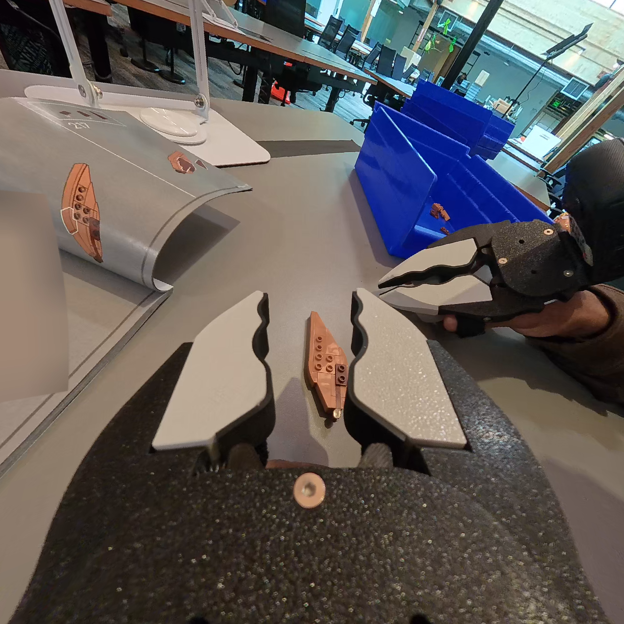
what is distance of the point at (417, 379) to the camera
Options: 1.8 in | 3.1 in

3.1 in

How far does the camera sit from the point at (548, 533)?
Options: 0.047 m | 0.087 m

0.047 m

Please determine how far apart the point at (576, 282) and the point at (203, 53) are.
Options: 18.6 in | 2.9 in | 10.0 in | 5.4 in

18.6 in

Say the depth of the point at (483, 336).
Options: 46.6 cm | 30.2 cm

30.2 cm

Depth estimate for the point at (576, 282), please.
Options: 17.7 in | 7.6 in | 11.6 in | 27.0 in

7.6 in

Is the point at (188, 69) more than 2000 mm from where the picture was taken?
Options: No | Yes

Yes

